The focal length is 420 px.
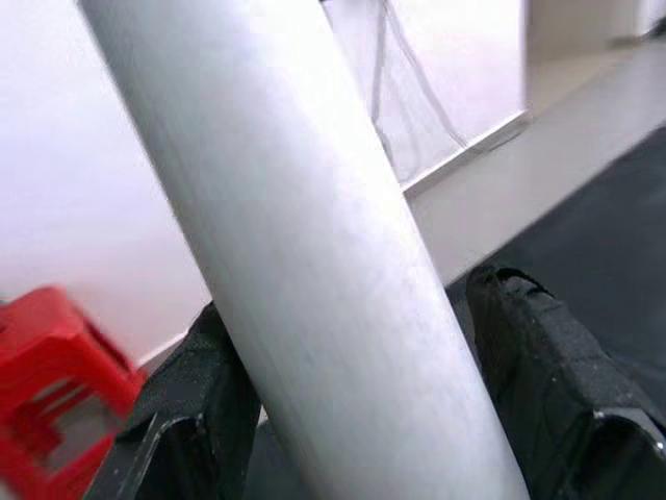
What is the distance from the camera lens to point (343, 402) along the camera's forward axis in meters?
0.061

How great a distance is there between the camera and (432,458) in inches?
2.48

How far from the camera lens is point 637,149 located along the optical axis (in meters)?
0.418

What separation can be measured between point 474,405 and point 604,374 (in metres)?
0.019

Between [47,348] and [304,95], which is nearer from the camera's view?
[304,95]

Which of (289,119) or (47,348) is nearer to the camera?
(289,119)

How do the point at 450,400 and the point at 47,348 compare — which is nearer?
the point at 450,400

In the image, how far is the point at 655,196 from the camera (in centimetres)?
35.0

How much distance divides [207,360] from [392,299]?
0.030 metres

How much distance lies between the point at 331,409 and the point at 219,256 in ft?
0.092

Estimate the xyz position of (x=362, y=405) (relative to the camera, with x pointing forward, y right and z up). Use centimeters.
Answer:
(6.1, 0.4, -2.3)

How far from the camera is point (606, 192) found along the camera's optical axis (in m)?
0.372

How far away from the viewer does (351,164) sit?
62mm

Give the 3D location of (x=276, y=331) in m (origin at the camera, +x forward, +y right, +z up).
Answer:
(0.062, -0.008, -0.013)

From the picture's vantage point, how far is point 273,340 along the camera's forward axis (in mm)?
63

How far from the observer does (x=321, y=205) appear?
0.059 m

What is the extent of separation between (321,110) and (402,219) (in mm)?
21

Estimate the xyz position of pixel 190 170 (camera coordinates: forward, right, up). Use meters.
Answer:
(0.061, -0.020, 0.011)

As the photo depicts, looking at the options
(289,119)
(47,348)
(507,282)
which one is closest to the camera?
(289,119)

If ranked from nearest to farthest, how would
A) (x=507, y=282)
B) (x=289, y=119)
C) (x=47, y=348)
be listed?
(x=289, y=119)
(x=507, y=282)
(x=47, y=348)

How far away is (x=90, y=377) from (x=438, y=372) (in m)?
1.020

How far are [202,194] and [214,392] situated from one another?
29mm

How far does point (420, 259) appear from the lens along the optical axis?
6.9 cm
